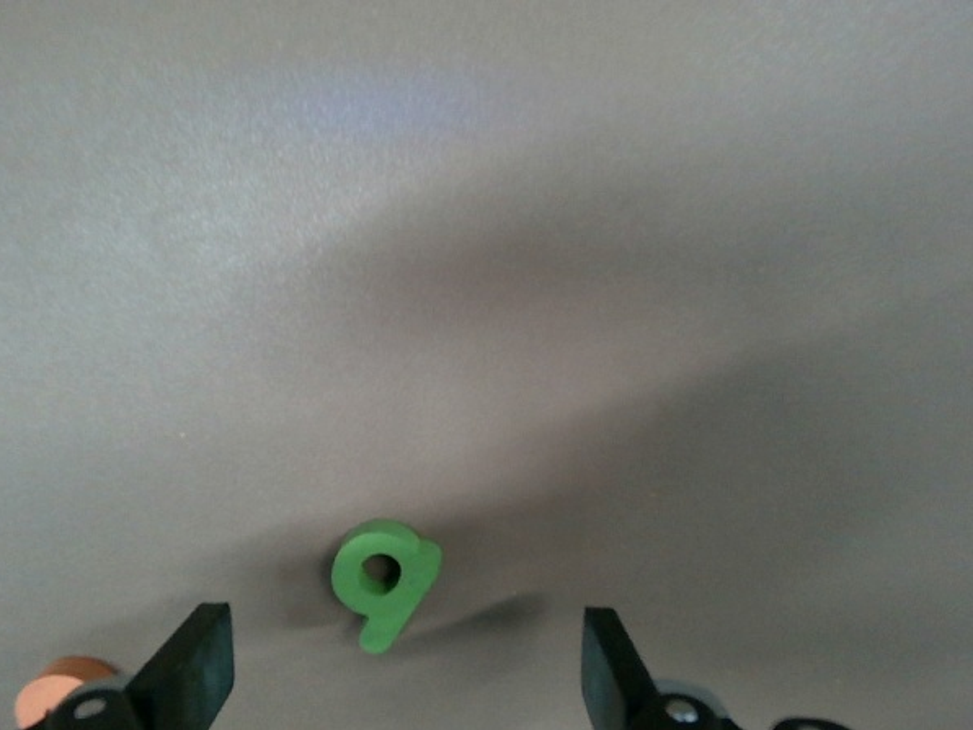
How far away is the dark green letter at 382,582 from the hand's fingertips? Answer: 14 millimetres
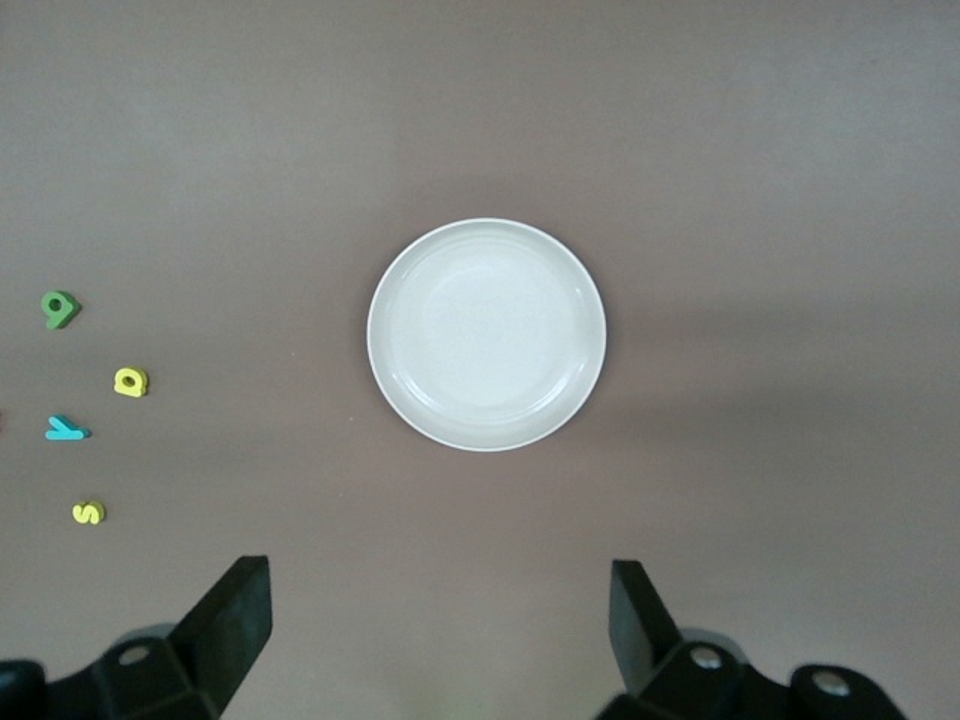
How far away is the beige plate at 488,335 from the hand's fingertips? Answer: 348 millimetres
